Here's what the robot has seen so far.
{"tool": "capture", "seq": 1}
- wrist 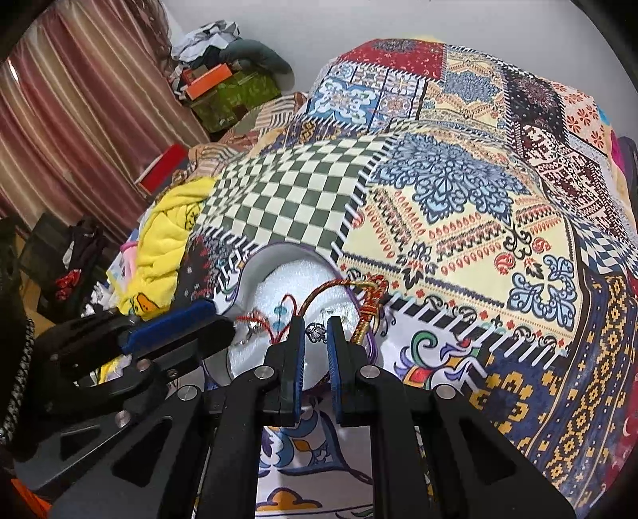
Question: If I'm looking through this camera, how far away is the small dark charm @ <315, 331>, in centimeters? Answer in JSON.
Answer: {"value_cm": 13.3}

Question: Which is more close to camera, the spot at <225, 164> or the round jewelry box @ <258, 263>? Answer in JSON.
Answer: {"value": "round jewelry box @ <258, 263>"}

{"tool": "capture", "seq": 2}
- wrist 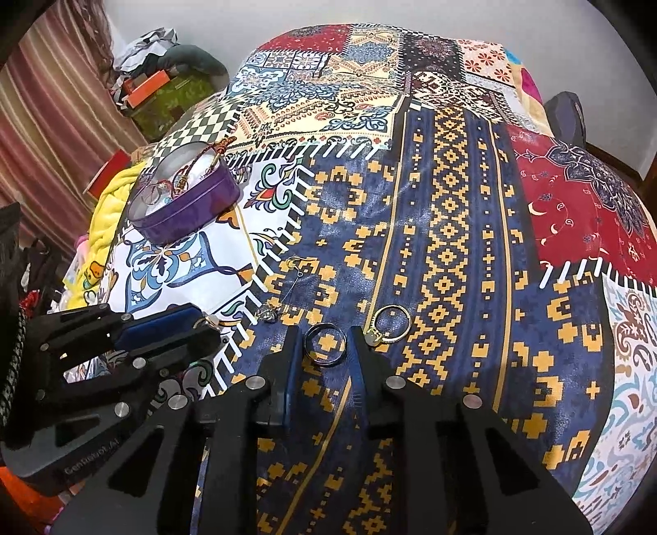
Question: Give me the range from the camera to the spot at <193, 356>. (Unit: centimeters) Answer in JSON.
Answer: {"value_cm": 11.5}

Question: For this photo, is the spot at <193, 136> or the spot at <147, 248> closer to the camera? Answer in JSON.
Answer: {"value": "spot at <147, 248>"}

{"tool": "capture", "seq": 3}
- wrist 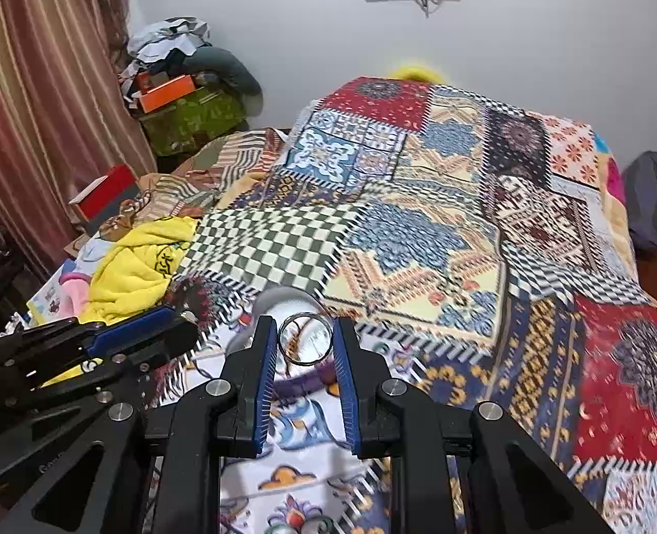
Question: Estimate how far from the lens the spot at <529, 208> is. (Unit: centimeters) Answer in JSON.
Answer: {"value_cm": 47.6}

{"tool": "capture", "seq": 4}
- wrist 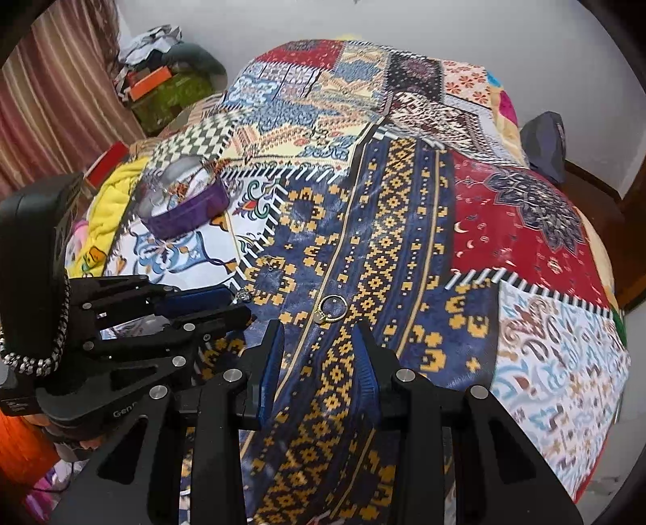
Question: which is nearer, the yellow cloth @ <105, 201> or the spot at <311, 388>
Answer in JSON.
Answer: {"value": "spot at <311, 388>"}

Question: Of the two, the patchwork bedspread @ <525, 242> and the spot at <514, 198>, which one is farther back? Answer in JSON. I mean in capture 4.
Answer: {"value": "spot at <514, 198>"}

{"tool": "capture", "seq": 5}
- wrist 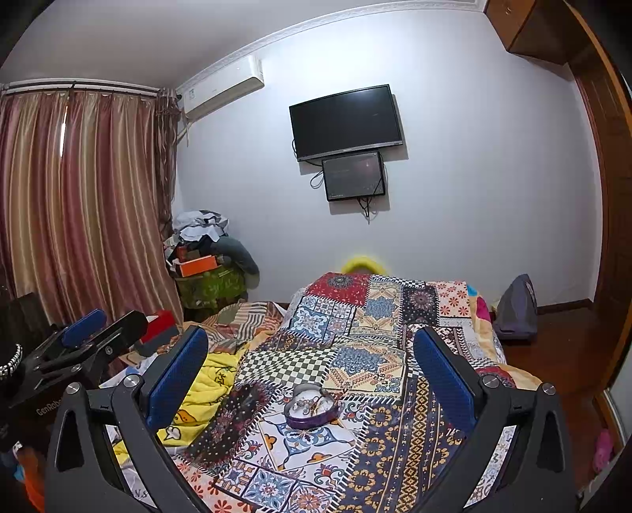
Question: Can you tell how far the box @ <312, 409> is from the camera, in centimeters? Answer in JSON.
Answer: {"value_cm": 39.6}

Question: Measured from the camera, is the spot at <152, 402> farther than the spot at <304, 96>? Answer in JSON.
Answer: {"value": false}

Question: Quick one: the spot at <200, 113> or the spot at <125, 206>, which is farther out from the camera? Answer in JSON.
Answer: {"value": "spot at <200, 113>"}

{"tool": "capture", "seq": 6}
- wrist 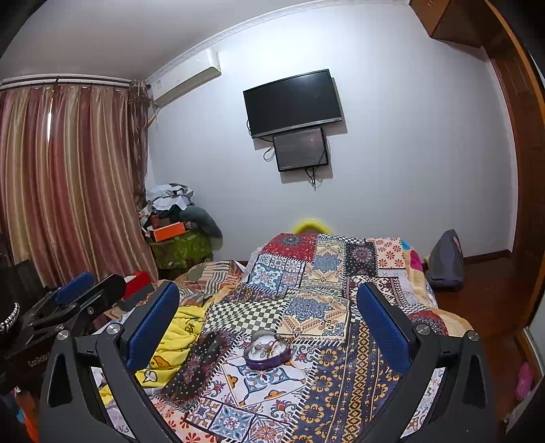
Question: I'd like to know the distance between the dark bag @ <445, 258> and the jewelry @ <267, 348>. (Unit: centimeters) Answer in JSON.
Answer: {"value_cm": 147.0}

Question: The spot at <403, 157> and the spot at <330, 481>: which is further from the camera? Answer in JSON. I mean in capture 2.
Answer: {"value": "spot at <403, 157>"}

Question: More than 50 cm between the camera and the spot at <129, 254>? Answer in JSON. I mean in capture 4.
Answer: {"value": false}

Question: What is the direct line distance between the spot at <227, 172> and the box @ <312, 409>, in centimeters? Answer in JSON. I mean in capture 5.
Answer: {"value_cm": 196.4}

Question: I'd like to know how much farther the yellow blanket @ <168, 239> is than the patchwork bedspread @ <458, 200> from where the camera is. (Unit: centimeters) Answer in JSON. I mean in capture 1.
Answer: {"value_cm": 26.7}

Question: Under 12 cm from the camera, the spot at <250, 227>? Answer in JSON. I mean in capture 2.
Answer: {"value": false}

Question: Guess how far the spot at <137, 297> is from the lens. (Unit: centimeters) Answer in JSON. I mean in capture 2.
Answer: {"value_cm": 16.1}

